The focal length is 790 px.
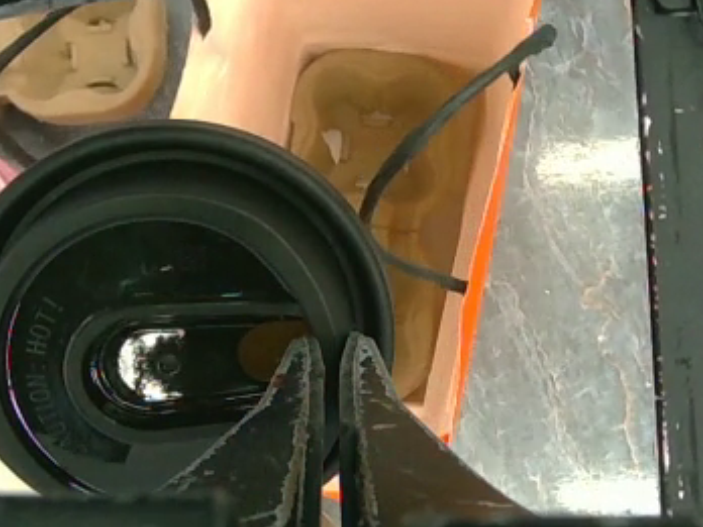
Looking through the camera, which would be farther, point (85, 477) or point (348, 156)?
point (348, 156)

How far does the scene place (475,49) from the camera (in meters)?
0.453

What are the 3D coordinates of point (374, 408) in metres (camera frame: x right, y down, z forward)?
(0.003, 0.019, 0.107)

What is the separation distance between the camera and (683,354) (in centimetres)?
49.9

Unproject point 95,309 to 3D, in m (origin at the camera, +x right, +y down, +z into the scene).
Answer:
(-0.049, 0.009, 0.152)

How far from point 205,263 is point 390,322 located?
39mm

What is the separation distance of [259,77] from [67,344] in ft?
0.803

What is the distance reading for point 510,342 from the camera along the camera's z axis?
1.684 feet

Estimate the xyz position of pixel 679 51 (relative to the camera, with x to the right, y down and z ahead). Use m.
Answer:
(0.212, -0.137, 0.509)

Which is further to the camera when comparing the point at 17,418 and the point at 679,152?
the point at 679,152

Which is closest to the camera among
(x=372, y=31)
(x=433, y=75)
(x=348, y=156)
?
(x=372, y=31)

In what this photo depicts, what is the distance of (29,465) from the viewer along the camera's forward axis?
0.495 feet

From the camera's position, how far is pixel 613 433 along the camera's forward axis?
0.503m

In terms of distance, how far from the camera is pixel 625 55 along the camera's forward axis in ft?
1.688

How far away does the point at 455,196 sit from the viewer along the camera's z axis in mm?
483

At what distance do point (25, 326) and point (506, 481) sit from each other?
0.415 m

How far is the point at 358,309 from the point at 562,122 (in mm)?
399

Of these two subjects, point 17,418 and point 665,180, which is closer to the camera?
point 17,418

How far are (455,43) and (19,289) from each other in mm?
359

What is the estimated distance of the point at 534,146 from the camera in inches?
20.41

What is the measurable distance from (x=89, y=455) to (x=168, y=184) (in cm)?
5.6

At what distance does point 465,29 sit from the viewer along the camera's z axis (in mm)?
423

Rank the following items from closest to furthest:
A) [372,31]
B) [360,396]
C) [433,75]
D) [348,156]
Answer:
1. [360,396]
2. [372,31]
3. [433,75]
4. [348,156]
